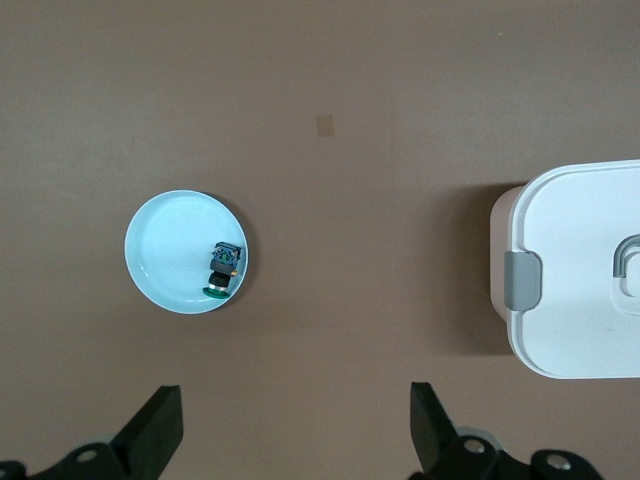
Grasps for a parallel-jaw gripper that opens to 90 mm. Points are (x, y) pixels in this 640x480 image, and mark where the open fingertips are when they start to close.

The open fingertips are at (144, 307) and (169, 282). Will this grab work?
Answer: Yes

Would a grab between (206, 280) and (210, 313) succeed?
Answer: Yes

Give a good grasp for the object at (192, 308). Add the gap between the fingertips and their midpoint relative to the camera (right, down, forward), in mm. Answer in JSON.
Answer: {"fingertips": [[201, 280], [217, 313]], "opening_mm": 54, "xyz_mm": [-170, 79, 580]}

